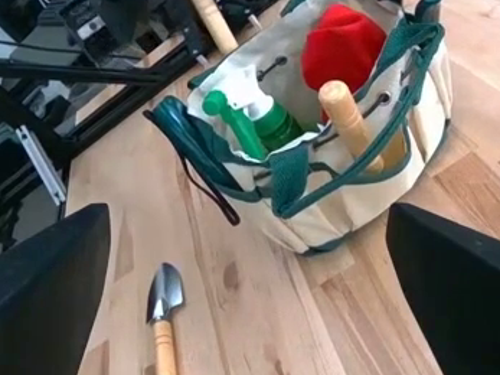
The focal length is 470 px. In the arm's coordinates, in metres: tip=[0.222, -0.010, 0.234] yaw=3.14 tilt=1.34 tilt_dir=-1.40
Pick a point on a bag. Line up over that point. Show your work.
Bag: pixel (306, 192)
Where the gripper would land: below the image
Error right in the image ≈ -0.040 m
Error up in the image ≈ 0.149 m
Image right, in the arm's axes = (cos(yaw), sin(yaw)) = (cos(3.14), sin(3.14)) = (-1.000, 0.002)
Image up, in the arm's axes = (-sin(yaw), cos(yaw)) = (-0.002, -1.000)
Move = error right × image right + error up × image up = -0.040 × (-1.000, 0.002) + 0.149 × (-0.002, -1.000) = (0.040, -0.149) m
New position = tip + move = (0.222, -0.010) + (0.040, -0.149) = (0.262, -0.159) m
Distance to move = √(0.040² + (-0.149)²) = 0.154 m
Lined up to begin with (within 0.02 m)? 0.154 ≥ 0.02, so no
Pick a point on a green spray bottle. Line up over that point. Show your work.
Green spray bottle: pixel (264, 126)
Where the gripper would land: below the image
Error right in the image ≈ -0.057 m
Error up in the image ≈ 0.224 m
Image right, in the arm's axes = (cos(yaw), sin(yaw)) = (cos(3.14), sin(3.14)) = (-1.000, 0.002)
Image up, in the arm's axes = (-sin(yaw), cos(yaw)) = (-0.002, -1.000)
Move = error right × image right + error up × image up = -0.057 × (-1.000, 0.002) + 0.224 × (-0.002, -1.000) = (0.057, -0.224) m
New position = tip + move = (0.222, -0.010) + (0.057, -0.224) = (0.279, -0.234) m
Distance to move = √(0.057² + (-0.224)²) = 0.231 m
Lined up to begin with (within 0.02 m)? 0.231 ≥ 0.02, so no
